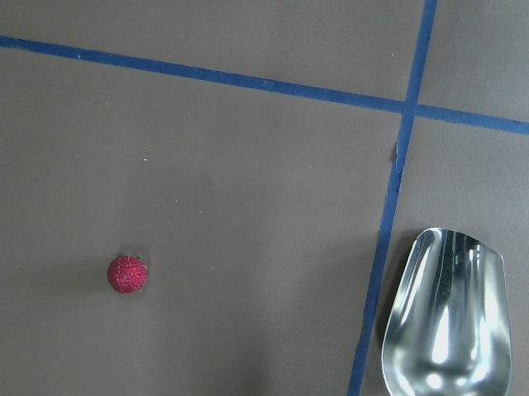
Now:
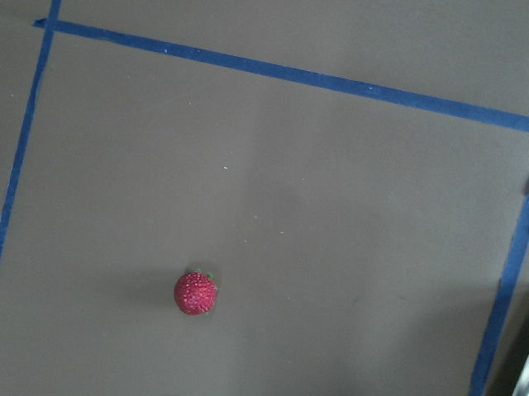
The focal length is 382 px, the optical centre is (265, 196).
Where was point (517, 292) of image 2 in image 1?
[392, 240]
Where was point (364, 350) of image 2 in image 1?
[279, 303]
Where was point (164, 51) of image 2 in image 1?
[78, 57]
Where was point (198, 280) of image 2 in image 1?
[129, 262]
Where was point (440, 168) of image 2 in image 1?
[326, 146]
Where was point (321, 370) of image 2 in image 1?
[245, 326]
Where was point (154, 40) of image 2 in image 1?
[66, 46]
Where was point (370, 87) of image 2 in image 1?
[265, 82]
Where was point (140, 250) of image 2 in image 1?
[72, 241]
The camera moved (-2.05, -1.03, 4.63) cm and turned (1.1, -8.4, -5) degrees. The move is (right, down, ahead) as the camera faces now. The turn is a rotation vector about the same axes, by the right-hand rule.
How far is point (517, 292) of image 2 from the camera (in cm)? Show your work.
Match in image 1: (392, 240)
Lens distortion: small
With the camera's turn undone = (392, 240) rotated by (-1.1, 8.4, 5) degrees = (453, 265)
Disparity in x = 453 - 517 = -64 px
Pixels from centre = 453 - 265 = 188 px
Depth = (focal length · move right - pixels from centre · move ahead) / disparity = (382 · (-2.05) - 188 · 4.63) / (-64) = (-783.1 - 870.44) / (-64) = -1653.54 / (-64) = 25.8 cm
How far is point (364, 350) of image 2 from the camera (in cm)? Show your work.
Match in image 1: (279, 303)
Lens distortion: small
With the camera's turn undone = (279, 303) rotated by (-1.1, 8.4, 5) degrees = (326, 316)
Disparity in x = 326 - 364 = -38 px
Pixels from centre = 326 - 265 = 61 px
Depth = (focal length · move right - pixels from centre · move ahead) / disparity = (382 · (-2.05) - 61 · 4.63) / (-38) = (-783.1 - 282.43) / (-38) = -1065.53 / (-38) = 28.0 cm
